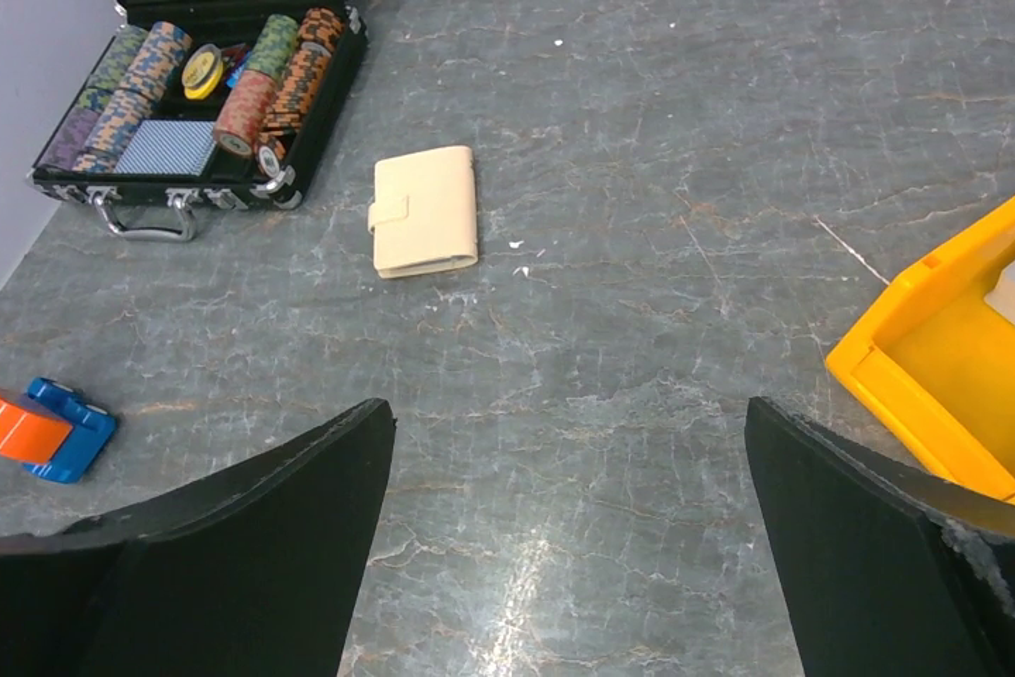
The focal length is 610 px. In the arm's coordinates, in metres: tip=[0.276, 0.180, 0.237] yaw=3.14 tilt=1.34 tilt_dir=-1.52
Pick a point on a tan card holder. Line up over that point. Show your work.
Tan card holder: pixel (425, 189)
Going straight down, the gripper lands at: (666, 536)
Gap right in the image ≈ -0.163 m
Gap up in the image ≈ 0.259 m
Image right, in the arm's axes = (cos(yaw), sin(yaw)) = (cos(3.14), sin(3.14)) = (-1.000, 0.002)
Image up, in the arm's axes = (-sin(yaw), cos(yaw)) = (-0.002, -1.000)
Move = gap right × image right + gap up × image up = -0.163 × (-1.000, 0.002) + 0.259 × (-0.002, -1.000) = (0.162, -0.259) m
Goal = tip + move = (0.276, 0.180) + (0.162, -0.259) = (0.438, -0.079) m
Length of the move = √(0.162² + (-0.259)²) = 0.305 m
Lined up before the move (within 0.02 m)? 0.305 ≥ 0.02, so no
